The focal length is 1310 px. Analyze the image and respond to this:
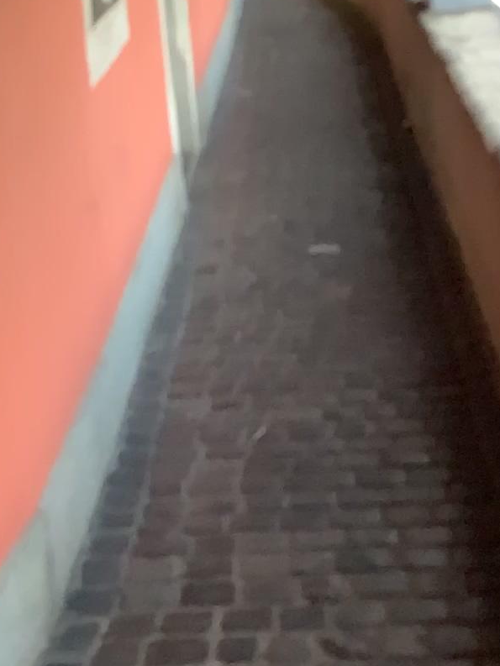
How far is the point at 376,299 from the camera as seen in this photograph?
13.5ft

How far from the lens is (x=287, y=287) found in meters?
4.28

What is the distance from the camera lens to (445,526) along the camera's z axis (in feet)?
9.08

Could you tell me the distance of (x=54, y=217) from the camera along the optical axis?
9.11 feet

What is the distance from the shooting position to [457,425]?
10.5ft

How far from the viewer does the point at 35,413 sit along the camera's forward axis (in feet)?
8.52

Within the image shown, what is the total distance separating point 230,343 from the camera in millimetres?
3841

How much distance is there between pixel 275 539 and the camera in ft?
9.10
